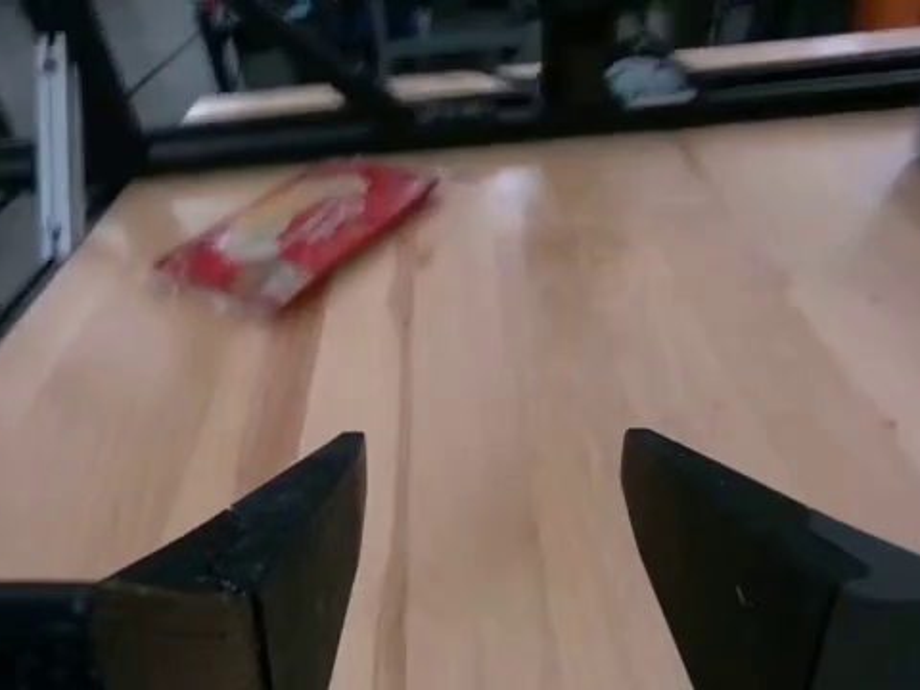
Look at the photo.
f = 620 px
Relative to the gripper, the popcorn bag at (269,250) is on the left.
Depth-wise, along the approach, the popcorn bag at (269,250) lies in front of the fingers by 10 inches.
